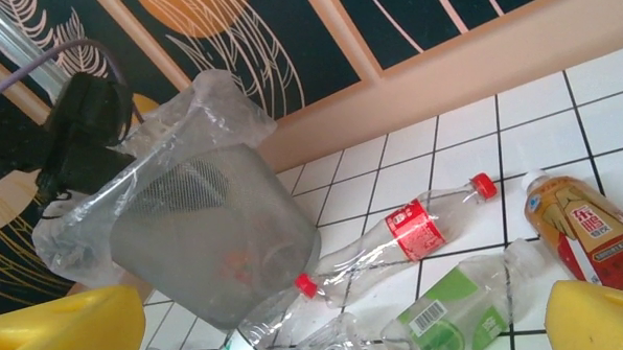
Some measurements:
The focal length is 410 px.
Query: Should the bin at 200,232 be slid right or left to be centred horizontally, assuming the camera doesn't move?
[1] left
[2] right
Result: 2
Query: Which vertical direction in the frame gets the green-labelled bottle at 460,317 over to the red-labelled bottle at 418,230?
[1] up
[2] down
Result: 1
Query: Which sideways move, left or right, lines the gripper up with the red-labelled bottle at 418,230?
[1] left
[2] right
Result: 2
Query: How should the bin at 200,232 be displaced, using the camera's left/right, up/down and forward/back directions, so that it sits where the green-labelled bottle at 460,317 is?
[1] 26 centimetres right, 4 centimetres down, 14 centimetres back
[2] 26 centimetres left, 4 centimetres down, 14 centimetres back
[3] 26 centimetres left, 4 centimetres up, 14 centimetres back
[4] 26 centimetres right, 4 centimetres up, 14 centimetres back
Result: 1
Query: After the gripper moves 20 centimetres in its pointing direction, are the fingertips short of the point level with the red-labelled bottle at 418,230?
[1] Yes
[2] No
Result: 1
